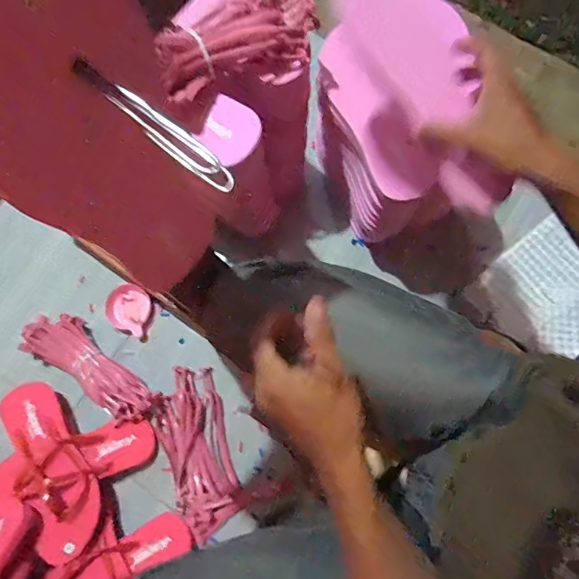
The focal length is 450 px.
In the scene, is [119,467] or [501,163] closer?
[501,163]

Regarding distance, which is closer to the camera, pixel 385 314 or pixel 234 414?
pixel 385 314

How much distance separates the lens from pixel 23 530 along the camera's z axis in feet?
1.918

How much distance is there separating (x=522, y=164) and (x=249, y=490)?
55.6 centimetres

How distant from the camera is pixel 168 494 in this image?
671 millimetres

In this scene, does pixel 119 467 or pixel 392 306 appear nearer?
pixel 392 306

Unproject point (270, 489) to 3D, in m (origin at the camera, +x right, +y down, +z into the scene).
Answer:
(-0.028, 0.299, 0.675)

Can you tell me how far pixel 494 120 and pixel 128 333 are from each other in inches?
22.99

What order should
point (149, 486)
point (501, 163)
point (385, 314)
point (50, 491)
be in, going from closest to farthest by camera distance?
point (501, 163) → point (385, 314) → point (50, 491) → point (149, 486)

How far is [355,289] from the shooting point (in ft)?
1.614

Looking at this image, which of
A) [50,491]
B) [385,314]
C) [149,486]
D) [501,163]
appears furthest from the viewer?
[149,486]

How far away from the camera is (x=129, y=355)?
715 millimetres

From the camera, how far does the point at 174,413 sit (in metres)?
0.684

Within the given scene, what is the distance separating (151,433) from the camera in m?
0.693

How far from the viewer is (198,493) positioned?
25.53 inches

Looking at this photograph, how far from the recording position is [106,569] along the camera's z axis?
598 mm

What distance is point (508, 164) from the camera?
386 millimetres

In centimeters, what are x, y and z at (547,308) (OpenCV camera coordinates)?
(40.7, 3.1, 71.2)

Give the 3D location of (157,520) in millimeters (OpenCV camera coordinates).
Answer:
(-190, 334, 653)

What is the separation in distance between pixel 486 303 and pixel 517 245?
107mm

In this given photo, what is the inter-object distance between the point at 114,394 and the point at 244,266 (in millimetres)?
335

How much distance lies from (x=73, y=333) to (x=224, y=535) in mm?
375

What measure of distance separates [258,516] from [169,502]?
0.133 m
